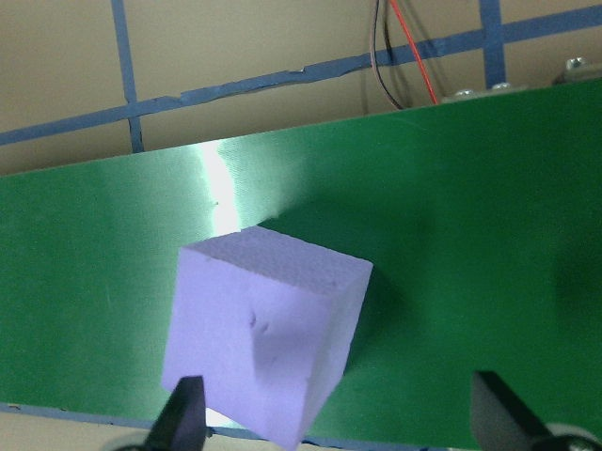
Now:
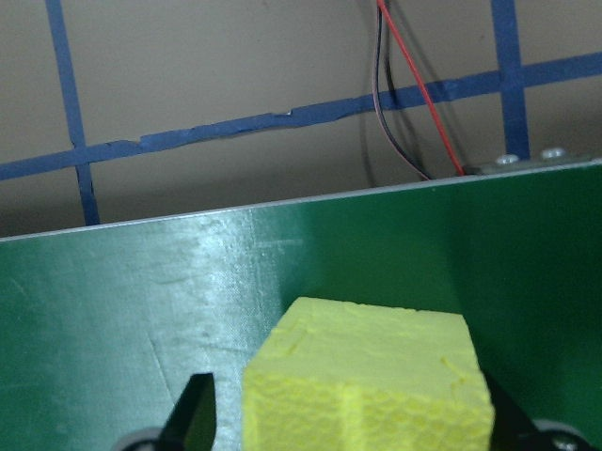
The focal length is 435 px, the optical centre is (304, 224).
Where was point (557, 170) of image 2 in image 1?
[498, 98]
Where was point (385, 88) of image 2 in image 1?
[383, 47]
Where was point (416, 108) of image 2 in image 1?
[409, 64]
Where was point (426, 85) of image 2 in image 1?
[417, 43]
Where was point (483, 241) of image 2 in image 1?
[437, 159]
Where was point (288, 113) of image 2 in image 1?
[301, 70]
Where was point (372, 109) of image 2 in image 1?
[370, 65]
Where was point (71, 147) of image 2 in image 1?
[125, 103]
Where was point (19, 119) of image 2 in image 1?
[85, 80]
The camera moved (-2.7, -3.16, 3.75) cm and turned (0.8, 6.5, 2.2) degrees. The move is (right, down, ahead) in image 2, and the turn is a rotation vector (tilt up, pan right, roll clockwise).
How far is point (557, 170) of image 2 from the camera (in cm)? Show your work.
Same point in image 1: (498, 98)
Lens distortion: small
Without the rotation = (498, 98) rotated by (-0.8, -6.5, -2.2) degrees = (436, 104)
Shift in x = 436 - 557 = -121 px
Pixels from centre = 436 - 304 = 132 px
Depth = (focal length * move right - pixels from centre * move ahead) / shift = (435 * (-2.7) - 132 * 3.75) / (-121) = (-1174.5 - 495) / (-121) = -1669.5 / (-121) = 13.8 cm
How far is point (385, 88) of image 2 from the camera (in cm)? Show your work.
Same point in image 1: (383, 47)
Lens distortion: small
Without the rotation = (383, 47) rotated by (-0.8, -6.5, -2.2) degrees = (326, 54)
Shift in x = 326 - 385 = -59 px
Pixels from centre = 326 - 304 = 22 px
Depth = (focal length * move right - pixels from centre * move ahead) / shift = (435 * (-2.7) - 22 * 3.75) / (-59) = (-1174.5 - 82.5) / (-59) = -1257 / (-59) = 21.3 cm
